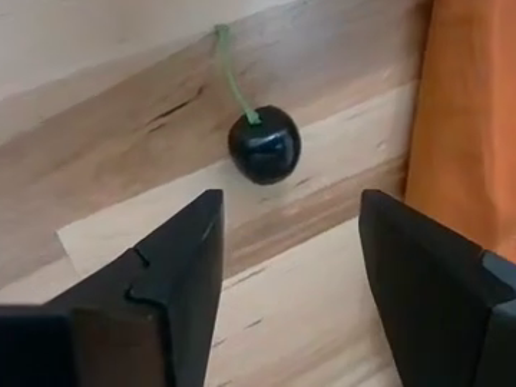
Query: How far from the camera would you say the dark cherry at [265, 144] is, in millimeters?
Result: In this image, the depth of the dark cherry at [265, 144] is roughly 149mm.
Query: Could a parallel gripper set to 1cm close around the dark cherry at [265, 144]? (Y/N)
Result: N.
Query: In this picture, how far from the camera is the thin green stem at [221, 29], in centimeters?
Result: The depth of the thin green stem at [221, 29] is 15.6cm.
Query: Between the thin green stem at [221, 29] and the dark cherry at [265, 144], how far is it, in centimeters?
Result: The straight-line distance between the dark cherry at [265, 144] and the thin green stem at [221, 29] is 4.1cm.
